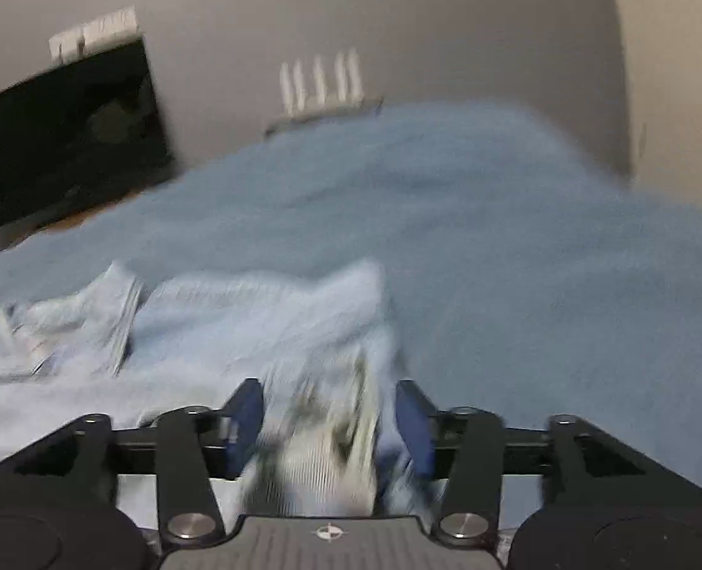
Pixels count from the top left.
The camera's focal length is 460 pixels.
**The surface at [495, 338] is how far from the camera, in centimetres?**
Close to 29.3 centimetres.

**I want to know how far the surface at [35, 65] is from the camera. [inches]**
I'd say 56.9 inches.

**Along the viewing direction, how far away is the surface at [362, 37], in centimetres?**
Estimated at 171.0 centimetres.

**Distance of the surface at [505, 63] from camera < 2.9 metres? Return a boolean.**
true

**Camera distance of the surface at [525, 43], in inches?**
The camera is 74.5 inches from the surface at [525, 43].

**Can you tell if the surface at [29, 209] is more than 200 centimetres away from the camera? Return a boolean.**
false

